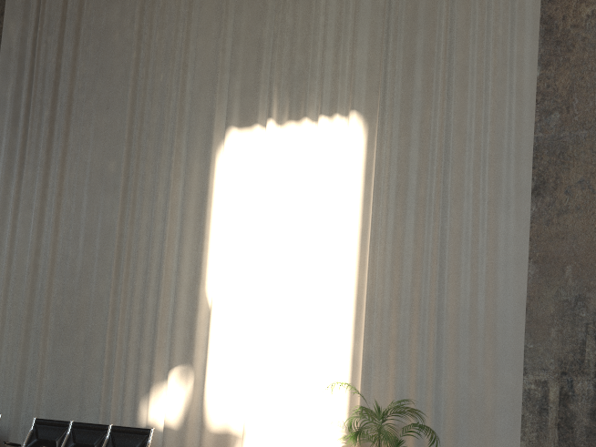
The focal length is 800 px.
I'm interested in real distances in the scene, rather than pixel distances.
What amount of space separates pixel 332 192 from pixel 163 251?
2.29 meters

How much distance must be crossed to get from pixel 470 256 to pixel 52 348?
5651 mm

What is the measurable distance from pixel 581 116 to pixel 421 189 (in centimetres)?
165

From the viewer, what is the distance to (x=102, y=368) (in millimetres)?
9985

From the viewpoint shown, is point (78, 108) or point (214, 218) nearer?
point (214, 218)

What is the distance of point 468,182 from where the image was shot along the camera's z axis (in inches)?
326

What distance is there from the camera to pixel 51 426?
911 cm

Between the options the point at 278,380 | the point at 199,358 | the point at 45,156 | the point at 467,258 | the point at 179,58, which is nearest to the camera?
the point at 467,258

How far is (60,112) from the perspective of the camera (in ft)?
37.2

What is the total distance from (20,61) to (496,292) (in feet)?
25.5

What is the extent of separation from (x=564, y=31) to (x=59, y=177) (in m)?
6.49

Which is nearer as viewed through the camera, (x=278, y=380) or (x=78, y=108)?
(x=278, y=380)

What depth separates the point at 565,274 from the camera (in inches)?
306

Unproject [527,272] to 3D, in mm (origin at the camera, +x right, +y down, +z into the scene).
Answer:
(2195, 479, 7800)

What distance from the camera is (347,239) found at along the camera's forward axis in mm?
8716

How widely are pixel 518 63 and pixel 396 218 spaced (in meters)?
1.90

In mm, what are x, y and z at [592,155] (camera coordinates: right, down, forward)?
(2798, -625, 7952)

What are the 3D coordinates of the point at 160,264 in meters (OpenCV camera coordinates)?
(-1.69, 0.50, 9.84)

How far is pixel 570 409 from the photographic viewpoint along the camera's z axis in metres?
7.41

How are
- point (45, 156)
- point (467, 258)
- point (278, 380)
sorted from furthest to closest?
point (45, 156)
point (278, 380)
point (467, 258)

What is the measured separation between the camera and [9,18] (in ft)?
40.1

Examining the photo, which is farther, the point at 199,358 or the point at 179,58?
the point at 179,58

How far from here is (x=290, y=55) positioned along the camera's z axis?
31.8 ft
